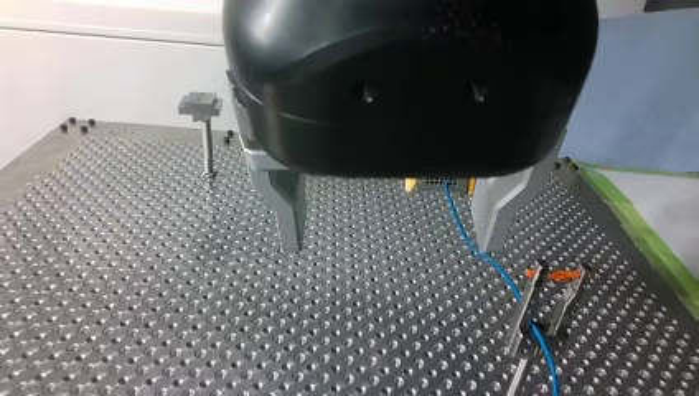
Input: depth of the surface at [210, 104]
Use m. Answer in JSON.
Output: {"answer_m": 0.58}
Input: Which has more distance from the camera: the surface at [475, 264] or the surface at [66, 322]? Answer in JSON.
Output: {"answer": "surface at [475, 264]"}
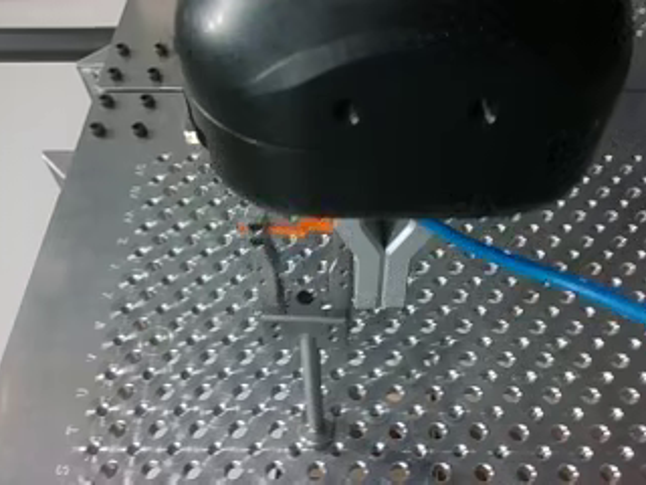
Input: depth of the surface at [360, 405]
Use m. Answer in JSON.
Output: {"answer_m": 0.31}
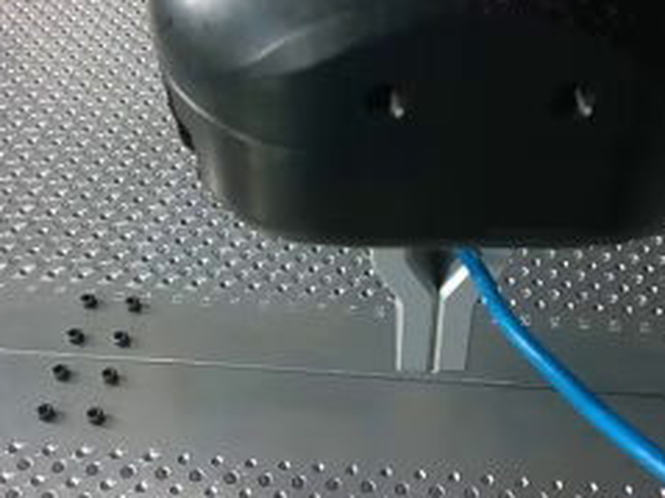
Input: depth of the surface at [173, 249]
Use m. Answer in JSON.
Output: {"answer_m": 0.62}
